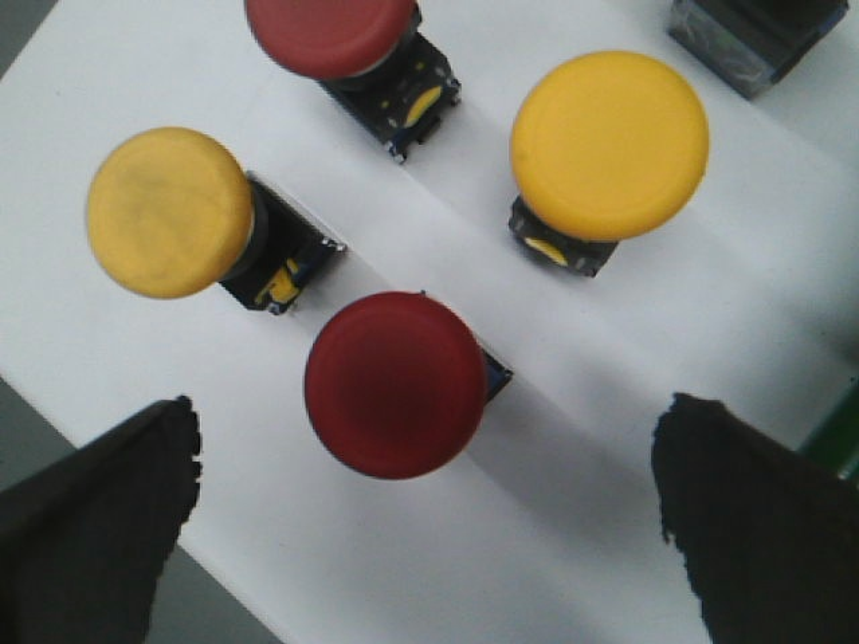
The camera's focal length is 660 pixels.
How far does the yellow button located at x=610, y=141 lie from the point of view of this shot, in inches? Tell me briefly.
From the lens, the yellow button located at x=610, y=141 is about 5.1 in away.
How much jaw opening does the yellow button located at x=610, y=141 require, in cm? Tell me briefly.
Width-wise, the yellow button located at x=610, y=141 comes in at 3.8 cm.
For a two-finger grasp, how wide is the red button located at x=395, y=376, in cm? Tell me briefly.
To fit around the red button located at x=395, y=376, the fingers should spread 3.8 cm.
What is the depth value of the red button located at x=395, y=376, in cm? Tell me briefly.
The distance between the lens and the red button located at x=395, y=376 is 13.4 cm.
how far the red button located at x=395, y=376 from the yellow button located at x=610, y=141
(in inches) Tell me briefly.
Straight-line distance, the red button located at x=395, y=376 to the yellow button located at x=610, y=141: 2.5 in.
